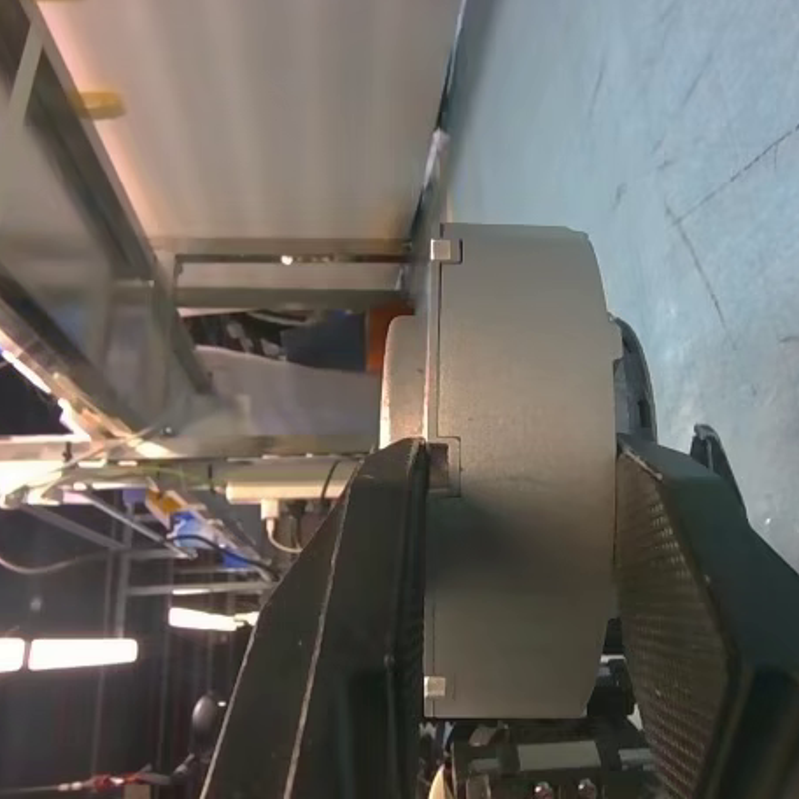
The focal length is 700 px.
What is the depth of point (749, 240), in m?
0.206
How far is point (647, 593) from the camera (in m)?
0.078
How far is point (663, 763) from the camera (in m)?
0.074
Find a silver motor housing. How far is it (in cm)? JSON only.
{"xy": [519, 466], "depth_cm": 9.0}
